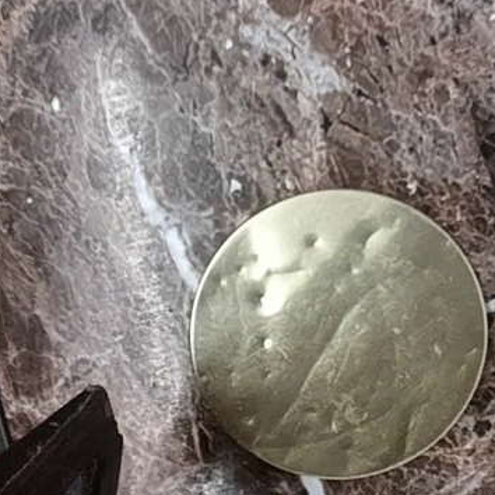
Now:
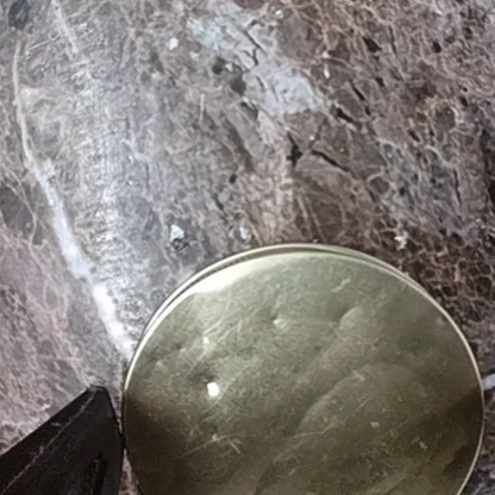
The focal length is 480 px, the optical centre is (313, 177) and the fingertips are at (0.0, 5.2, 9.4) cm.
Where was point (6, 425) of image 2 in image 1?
[81, 359]
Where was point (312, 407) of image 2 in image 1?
[346, 316]
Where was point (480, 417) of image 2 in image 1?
[485, 331]
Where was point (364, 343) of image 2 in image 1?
[385, 260]
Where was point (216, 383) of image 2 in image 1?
[268, 297]
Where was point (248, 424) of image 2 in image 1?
[294, 332]
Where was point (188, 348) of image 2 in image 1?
[246, 269]
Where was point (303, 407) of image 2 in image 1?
[338, 316]
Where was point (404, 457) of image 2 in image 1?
[423, 361]
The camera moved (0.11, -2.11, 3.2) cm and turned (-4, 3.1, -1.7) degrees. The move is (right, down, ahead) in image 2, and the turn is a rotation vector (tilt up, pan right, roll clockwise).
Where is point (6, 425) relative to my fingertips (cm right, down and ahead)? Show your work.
Match in image 1: (81, 359)
Lens distortion: too large to triangulate
Estimated depth ≈ 9.9 cm
Right of the camera ≈ -8.3 cm
Down from the camera ≈ 6.7 cm
Offset = (right, down, depth) - fingertips = (-8.3, 6.7, 9.9) - (0.0, 5.2, 9.4) = (-8.3, 1.5, 0.5) cm
Between the fingers? no
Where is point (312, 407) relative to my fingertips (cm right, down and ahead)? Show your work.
Match in image 1: (346, 316)
Lens distortion: too large to triangulate
Estimated depth ≈ 9.2 cm
Right of the camera ≈ 0.0 cm
Down from the camera ≈ 4.8 cm
Offset = (right, down, depth) - fingertips = (0.0, 4.8, 9.2) - (0.0, 5.2, 9.4) = (0.0, -0.4, -0.2) cm
Between the fingers? yes
